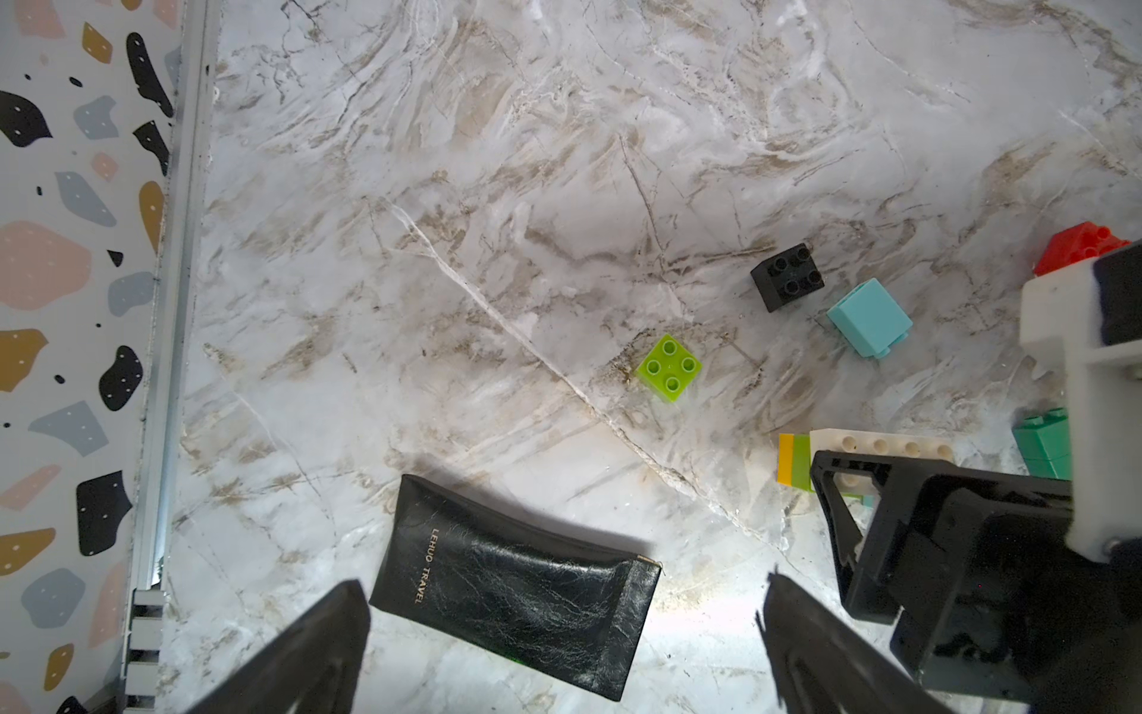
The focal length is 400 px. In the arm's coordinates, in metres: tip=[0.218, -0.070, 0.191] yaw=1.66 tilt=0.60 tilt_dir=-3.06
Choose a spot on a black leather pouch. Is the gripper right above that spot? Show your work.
Black leather pouch: pixel (514, 586)
Spot straight below the gripper: (563, 485)
Offset right in the image ≈ -0.031 m
Offset up in the image ≈ -0.055 m
Image right, in the arm's axes = (cos(yaw), sin(yaw)) = (cos(1.66), sin(1.66)) = (-0.089, 0.996)
Image up, in the arm's axes = (-sin(yaw), cos(yaw)) = (-0.996, -0.089)
Move = offset right × image right + offset up × image up = -0.031 × (-0.089, 0.996) + (-0.055) × (-0.996, -0.089) = (0.058, -0.026) m
Goal = tip + move = (0.218, -0.070) + (0.058, -0.026) = (0.276, -0.096) m
Length of the move = √(0.058² + (-0.026)²) = 0.064 m
Lined up (within 0.02 m)? 0.064 ≥ 0.02, so no
